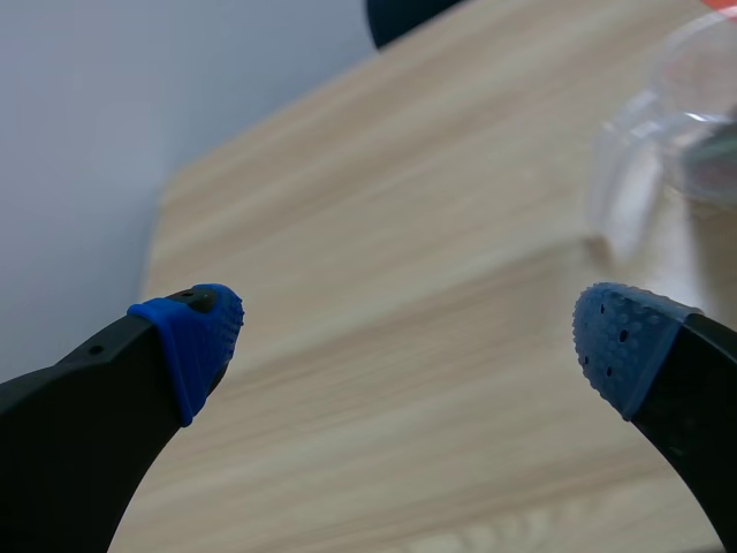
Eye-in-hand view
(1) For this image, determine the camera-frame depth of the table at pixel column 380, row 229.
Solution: Roughly 41.8cm.
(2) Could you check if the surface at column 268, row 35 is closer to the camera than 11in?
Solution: No.
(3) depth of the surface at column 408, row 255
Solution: Roughly 38.9cm.
